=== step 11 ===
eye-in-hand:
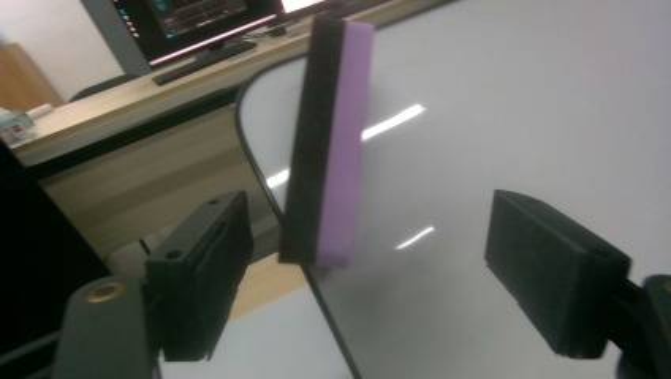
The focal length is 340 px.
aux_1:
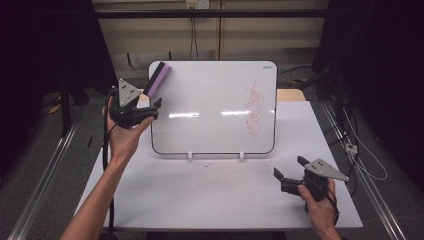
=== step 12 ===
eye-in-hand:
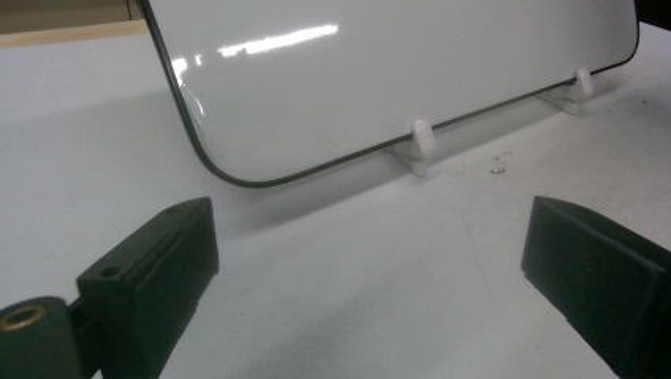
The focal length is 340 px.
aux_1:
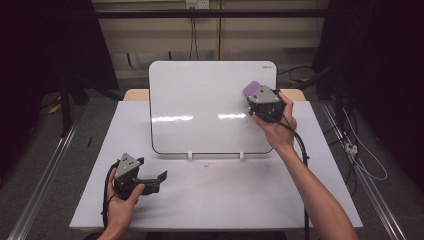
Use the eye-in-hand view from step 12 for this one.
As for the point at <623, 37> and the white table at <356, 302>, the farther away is the point at <623, 37>.
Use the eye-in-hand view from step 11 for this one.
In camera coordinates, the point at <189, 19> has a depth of 56 in.
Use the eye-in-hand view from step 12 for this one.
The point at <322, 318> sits 6 in from the camera.
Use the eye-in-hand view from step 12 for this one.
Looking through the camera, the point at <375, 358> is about 6 in away.
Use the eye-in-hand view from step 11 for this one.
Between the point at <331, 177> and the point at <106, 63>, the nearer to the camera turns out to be the point at <331, 177>.
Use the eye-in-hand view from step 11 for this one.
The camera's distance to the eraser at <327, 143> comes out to 6 in.
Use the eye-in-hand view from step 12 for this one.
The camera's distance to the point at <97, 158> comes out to 8 in.
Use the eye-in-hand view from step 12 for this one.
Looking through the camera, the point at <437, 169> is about 9 in away.
